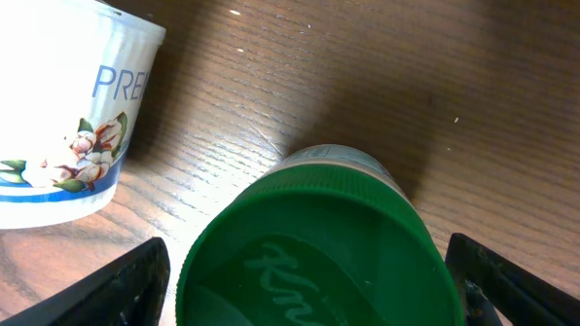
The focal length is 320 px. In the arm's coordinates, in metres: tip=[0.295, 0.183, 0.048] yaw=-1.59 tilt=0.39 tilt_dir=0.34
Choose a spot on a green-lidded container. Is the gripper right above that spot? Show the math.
Green-lidded container: at (314, 256)
Going straight down, the gripper lands at: (301, 265)
Gap right in the picture ≈ 0.007 m
Gap up in the picture ≈ 0.013 m
Picture right, in the arm's axes = (cos(yaw), sin(yaw)) = (cos(-1.59), sin(-1.59)) = (-0.019, -1.000)
Picture up, in the arm's axes = (-sin(yaw), cos(yaw)) = (1.000, -0.019)
Move = gap right · picture right + gap up · picture up = 0.007 · (-0.019, -1.000) + 0.013 · (1.000, -0.019) = (0.013, -0.007) m
Target = tip + move = (0.295, 0.183) + (0.013, -0.007) = (0.308, 0.176) m
Distance to move = √(0.013² + (-0.007)²) = 0.015 m
Lined up (within 0.02 m)? 0.015 < 0.02, so yes
